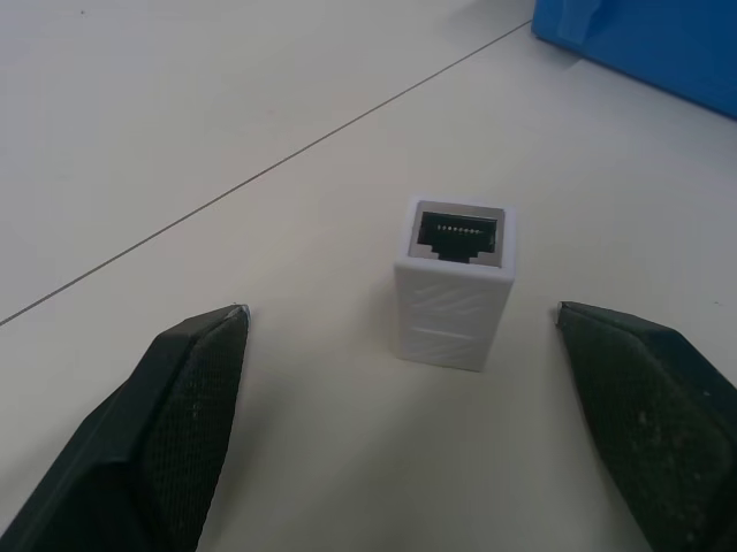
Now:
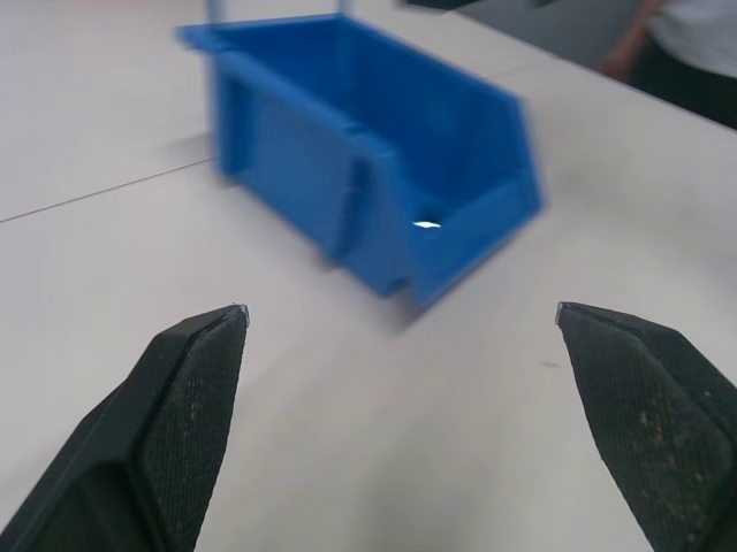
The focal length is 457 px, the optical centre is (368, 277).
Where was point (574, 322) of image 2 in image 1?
on the gripper
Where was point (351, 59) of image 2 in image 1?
out of view
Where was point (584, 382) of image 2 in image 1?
on the gripper
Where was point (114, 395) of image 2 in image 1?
on the gripper
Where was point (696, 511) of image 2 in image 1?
on the gripper
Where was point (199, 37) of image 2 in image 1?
out of view
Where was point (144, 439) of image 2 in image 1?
on the gripper
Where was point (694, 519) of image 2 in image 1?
on the gripper
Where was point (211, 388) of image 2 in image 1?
on the gripper
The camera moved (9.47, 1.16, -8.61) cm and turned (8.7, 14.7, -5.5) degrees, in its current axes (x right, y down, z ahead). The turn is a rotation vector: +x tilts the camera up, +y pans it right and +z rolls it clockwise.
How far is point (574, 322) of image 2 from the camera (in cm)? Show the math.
In image 1: it moves with the camera, so can't triangulate
Depth by eye ≈ 9.5 cm
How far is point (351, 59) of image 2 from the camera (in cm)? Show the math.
In image 1: out of view, so can't triangulate
Depth by eye ≈ 32.2 cm
